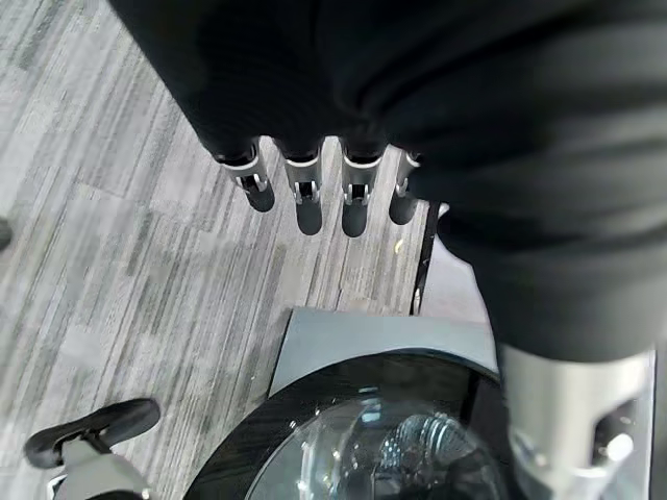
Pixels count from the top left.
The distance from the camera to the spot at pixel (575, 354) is 7.2 centimetres.
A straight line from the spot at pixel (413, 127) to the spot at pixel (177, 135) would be 65.9 centimetres long.
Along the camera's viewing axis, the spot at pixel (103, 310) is 54.5 centimetres out.
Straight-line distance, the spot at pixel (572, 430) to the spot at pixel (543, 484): 1.9 centimetres.
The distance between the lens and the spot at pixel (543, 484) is 8.8 centimetres.
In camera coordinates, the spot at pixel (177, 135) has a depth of 60.2 centimetres.
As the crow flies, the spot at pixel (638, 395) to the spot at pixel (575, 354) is 1.9 centimetres.
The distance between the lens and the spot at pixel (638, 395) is 7.4 centimetres.
